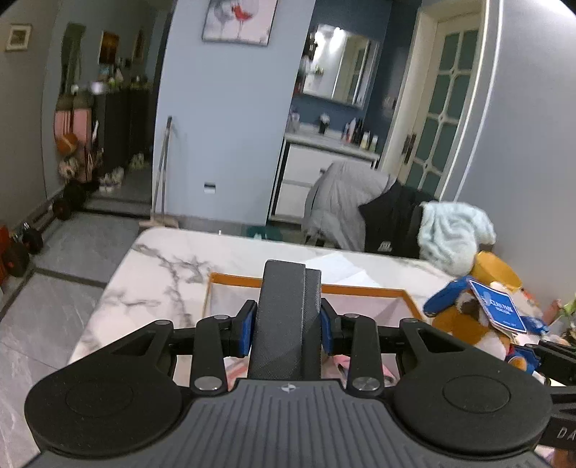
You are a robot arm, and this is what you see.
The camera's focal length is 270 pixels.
Prompt: Can you tell if the point at (346, 27) is closer to the camera than the point at (505, 198)?
Response: no

Prompt: The point at (505, 198) from the point at (390, 28), distance? (Unit: centimetres) Use a full sentence.
Response: The vector from the point at (505, 198) to the point at (390, 28) has a length of 195 cm.

Prompt: What's the depth of the point at (140, 45) in this frame? (Unit: centimetres) Use a full sentence.
Response: From the lens, the point at (140, 45) is about 259 cm away.

Prompt: How far do you reckon the point at (346, 27) is from the point at (278, 198)? (Unit: centimetres) Use a full sentence.
Response: The distance separating the point at (346, 27) and the point at (278, 198) is roughly 169 cm.

Prompt: Estimate depth: the point at (390, 28). (Unit: centimetres) Use a full sentence.
Response: The camera sees the point at (390, 28) at a depth of 173 cm.

Prompt: What depth would a depth sensor at the camera report for the point at (278, 198)? (Unit: centimetres) Use a full sentence.
Response: In camera coordinates, the point at (278, 198) has a depth of 204 cm.

